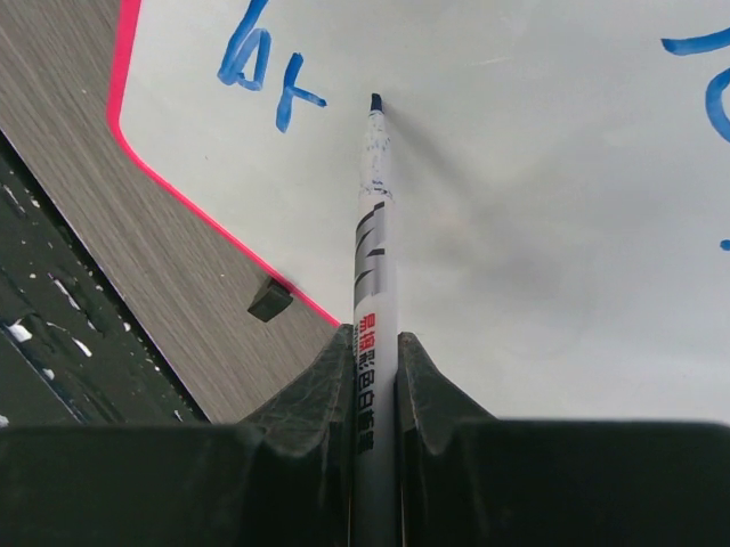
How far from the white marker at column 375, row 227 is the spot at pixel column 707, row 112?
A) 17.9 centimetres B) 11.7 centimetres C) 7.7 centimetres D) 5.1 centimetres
C
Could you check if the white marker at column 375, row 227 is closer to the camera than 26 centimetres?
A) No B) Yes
B
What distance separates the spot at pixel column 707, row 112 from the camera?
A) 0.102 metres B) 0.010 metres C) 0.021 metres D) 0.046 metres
A
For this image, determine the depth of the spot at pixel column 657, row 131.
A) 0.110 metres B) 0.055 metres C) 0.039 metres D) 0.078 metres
A
